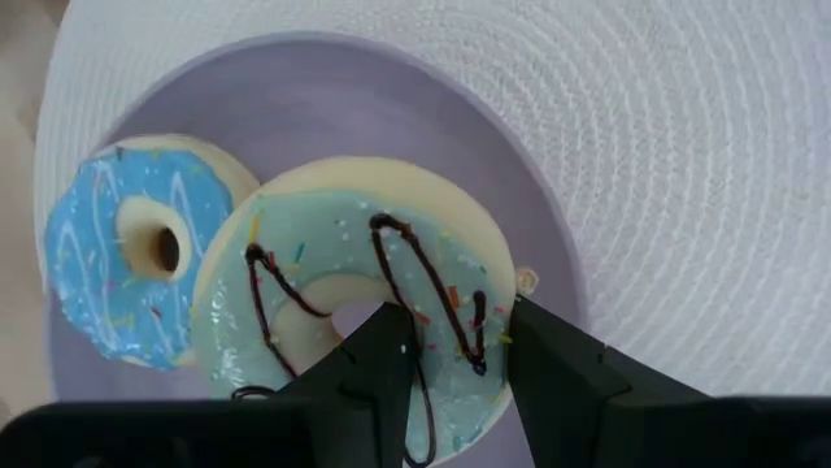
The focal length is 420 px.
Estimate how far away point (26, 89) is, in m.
0.199
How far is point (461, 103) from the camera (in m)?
0.150
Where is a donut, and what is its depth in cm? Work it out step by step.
Location: (139, 213)
Edge pixels: (97, 348), (178, 135)
Apparent size = √((178 - 97)² + (348 - 135)²) = 228 px
True size ≈ 7.5 cm
Distance = focal length × true size / apparent size = 420 × 7.5 / 228 = 13.8 cm
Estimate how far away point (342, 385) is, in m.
0.062
